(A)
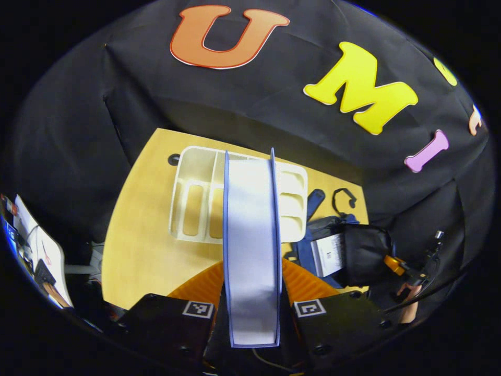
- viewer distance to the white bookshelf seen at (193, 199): 48.0 cm
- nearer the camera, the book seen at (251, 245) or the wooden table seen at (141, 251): The book
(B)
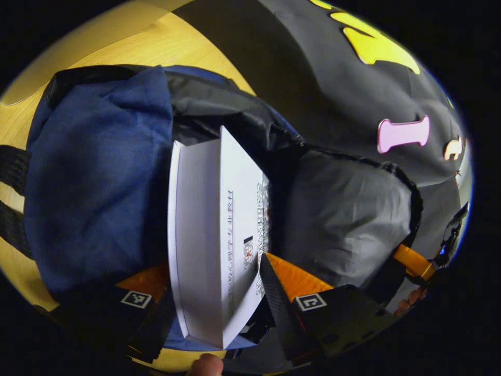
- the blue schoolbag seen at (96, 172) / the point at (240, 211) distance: 8.7 cm
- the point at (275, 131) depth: 15.6 cm
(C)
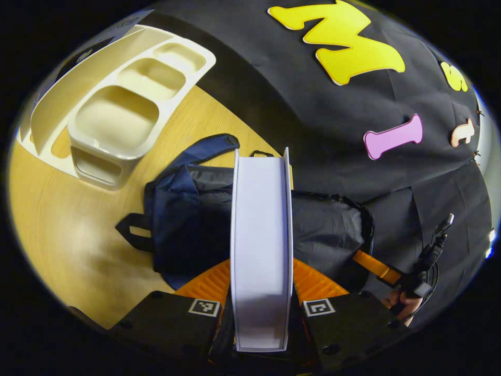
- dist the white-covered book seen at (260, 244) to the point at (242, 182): 5.1 cm
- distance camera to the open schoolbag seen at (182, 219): 25.4 cm
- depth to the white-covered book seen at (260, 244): 10.1 cm
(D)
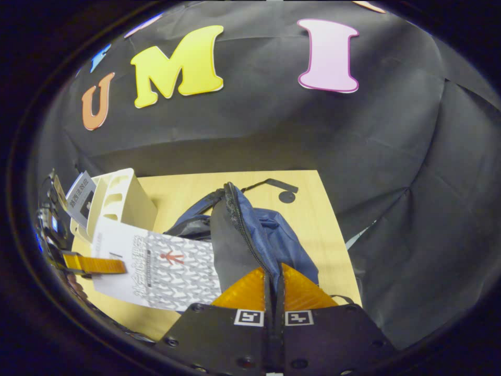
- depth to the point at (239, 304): 7.6 cm
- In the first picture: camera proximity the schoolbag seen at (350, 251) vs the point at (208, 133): The schoolbag seen at (350, 251)
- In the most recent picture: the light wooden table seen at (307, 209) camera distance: 52.2 cm
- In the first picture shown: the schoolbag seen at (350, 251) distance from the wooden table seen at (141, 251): 66.0 cm
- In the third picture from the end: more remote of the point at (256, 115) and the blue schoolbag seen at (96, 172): The point at (256, 115)
